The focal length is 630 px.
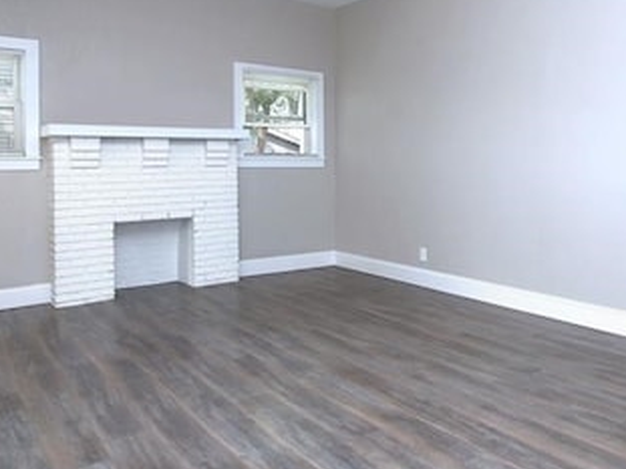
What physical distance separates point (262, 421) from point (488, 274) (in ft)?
9.03

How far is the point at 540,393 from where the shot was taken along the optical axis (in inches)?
119

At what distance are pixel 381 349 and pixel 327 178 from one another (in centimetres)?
333

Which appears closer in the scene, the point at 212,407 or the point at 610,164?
the point at 212,407

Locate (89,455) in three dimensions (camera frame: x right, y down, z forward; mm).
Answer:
(-844, 854, 2611)

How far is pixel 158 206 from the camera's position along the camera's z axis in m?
5.67

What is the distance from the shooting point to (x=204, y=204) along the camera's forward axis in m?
5.89

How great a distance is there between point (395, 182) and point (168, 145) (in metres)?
2.08

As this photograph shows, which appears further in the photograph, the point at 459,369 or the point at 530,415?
the point at 459,369

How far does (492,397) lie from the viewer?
3003 mm

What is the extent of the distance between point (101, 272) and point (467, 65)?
346 centimetres

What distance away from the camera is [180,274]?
624 cm

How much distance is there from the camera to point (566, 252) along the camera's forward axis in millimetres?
4310

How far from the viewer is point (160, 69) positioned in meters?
5.87

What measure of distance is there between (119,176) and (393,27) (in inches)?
111

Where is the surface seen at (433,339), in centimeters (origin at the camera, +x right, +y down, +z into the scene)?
(79, 68, 404)

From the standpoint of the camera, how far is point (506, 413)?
2.80m

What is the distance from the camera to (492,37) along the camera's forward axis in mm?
4832

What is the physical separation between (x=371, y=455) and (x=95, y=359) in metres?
2.04

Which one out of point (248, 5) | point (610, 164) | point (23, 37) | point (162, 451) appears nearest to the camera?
point (162, 451)

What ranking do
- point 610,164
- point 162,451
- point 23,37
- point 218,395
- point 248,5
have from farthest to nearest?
point 248,5 > point 23,37 > point 610,164 > point 218,395 > point 162,451

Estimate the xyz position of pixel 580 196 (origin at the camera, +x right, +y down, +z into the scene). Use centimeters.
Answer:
(187, -27, 418)
